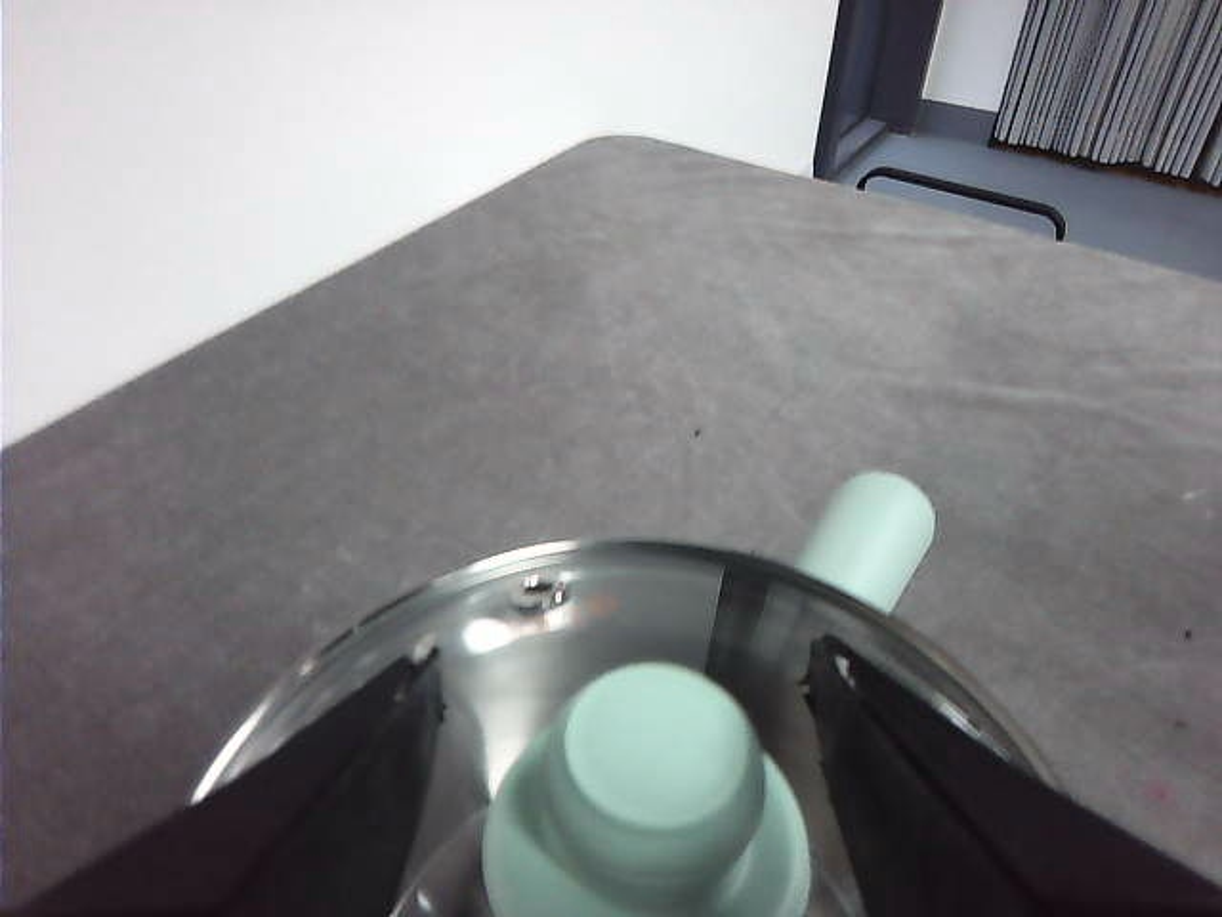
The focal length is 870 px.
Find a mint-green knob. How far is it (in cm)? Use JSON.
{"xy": [646, 807], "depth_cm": 11.5}
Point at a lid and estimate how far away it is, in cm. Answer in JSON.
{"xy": [531, 621], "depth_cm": 19.8}
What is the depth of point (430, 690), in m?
0.12
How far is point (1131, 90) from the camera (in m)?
2.77
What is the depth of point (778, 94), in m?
1.17
